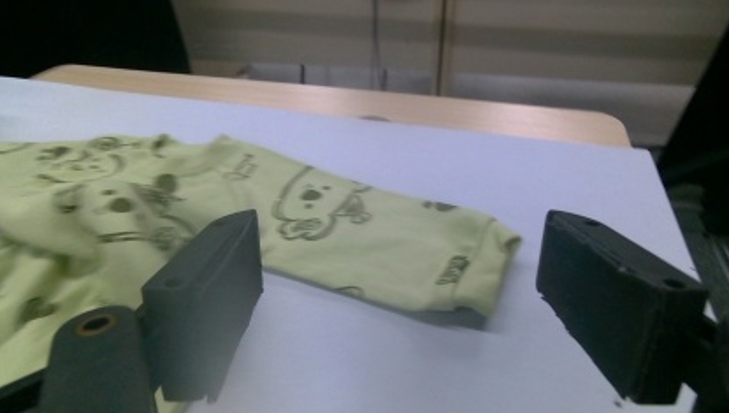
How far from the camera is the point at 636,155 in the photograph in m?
0.308

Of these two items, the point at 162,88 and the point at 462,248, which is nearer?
the point at 462,248

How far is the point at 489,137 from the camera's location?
0.337 metres

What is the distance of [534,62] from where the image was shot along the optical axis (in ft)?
4.295

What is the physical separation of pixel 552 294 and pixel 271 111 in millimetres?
357

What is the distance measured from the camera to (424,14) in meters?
1.297

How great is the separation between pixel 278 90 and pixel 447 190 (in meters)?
0.294

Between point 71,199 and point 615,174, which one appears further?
point 615,174

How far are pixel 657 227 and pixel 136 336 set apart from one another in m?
0.299

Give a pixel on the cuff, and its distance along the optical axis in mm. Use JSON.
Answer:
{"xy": [468, 266], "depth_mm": 223}

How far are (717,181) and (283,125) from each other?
121.9 centimetres

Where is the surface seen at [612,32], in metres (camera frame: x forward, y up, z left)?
(1.185, 0.546, -0.776)

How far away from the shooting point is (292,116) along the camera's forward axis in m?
0.387

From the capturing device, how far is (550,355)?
191 mm

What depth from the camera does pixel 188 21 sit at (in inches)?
59.72

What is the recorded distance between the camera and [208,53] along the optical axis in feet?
5.241

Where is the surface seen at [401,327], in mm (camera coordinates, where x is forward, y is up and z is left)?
(207, -66, -20)

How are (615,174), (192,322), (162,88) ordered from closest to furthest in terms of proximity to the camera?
(192,322), (615,174), (162,88)
